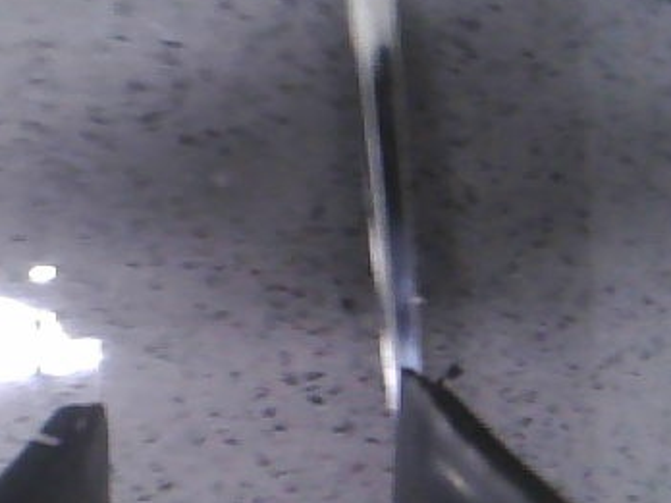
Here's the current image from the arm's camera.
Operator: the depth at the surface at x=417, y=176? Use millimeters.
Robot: 195 millimeters
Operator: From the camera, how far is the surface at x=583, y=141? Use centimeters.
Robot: 20.0 centimeters
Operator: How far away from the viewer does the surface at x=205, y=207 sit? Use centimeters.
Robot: 18.7 centimeters
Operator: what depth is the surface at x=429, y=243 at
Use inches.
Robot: 7.8 inches
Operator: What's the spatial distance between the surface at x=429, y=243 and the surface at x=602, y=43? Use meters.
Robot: 0.053 meters
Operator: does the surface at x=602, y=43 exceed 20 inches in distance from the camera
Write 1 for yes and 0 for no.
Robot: 0
